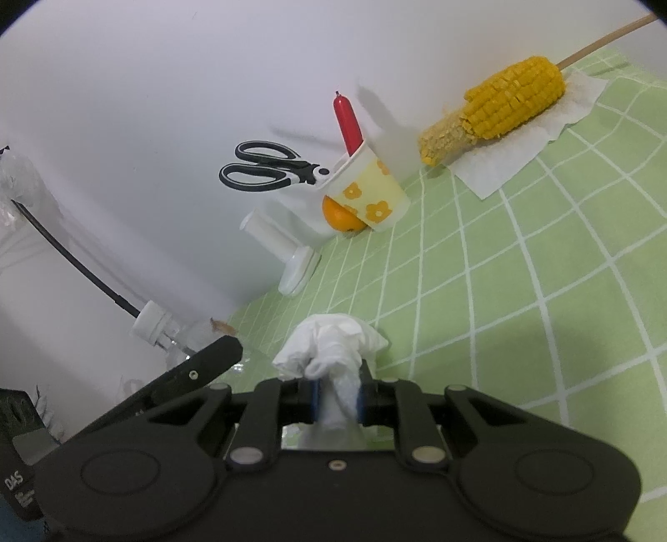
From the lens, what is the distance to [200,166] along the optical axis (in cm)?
40.5

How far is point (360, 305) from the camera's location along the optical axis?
0.256m

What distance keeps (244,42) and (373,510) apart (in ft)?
1.341

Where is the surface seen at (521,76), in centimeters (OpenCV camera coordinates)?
(15.0, -17.8, 18.0)

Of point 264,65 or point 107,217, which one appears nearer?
point 264,65

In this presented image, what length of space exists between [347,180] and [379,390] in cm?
22.4

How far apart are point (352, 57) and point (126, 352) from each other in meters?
0.887

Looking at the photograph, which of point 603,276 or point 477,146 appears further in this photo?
point 477,146

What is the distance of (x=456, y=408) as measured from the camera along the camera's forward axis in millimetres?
74

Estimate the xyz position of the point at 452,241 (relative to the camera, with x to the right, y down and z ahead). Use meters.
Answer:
(0.078, -0.034, 0.205)

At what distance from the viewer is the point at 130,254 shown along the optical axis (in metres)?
0.611

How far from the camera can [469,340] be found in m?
0.139

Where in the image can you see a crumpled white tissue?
[329,350]

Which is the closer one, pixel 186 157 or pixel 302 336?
pixel 302 336

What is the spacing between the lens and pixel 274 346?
0.362 m

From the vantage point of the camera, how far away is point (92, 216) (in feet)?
1.798

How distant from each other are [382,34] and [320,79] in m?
0.087

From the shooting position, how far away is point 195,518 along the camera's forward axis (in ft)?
0.117
